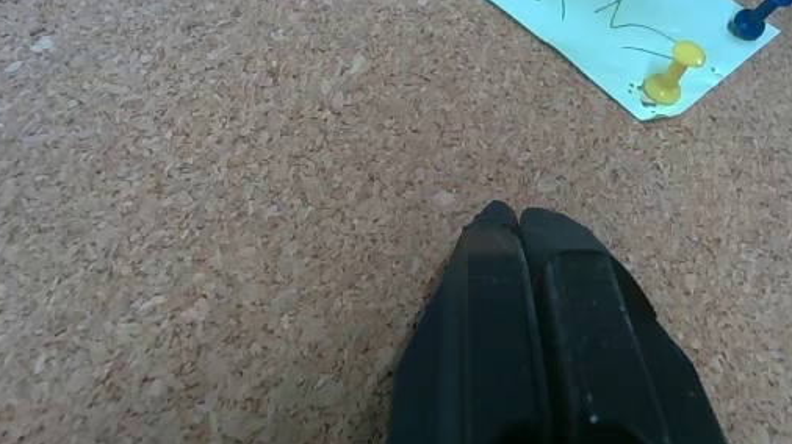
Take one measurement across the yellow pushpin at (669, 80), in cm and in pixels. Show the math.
Actual span ≈ 1.4 cm
Edges: (653, 100), (699, 45)
Span in pixels = √((699 − 653)² + (100 − 45)²) = 72 px
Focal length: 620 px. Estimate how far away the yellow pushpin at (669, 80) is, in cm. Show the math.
Depth = focal length × actual span ÷ span in pixels = 620 × 1.4 ÷ 72 = 12.1 cm
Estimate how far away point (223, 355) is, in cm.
9.0
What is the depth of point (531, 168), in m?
0.116
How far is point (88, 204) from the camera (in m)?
0.101
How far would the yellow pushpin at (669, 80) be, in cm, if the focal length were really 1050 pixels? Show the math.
Depth = focal length × actual span ÷ span in pixels = 1050 × 1.4 ÷ 72 = 20.4 cm
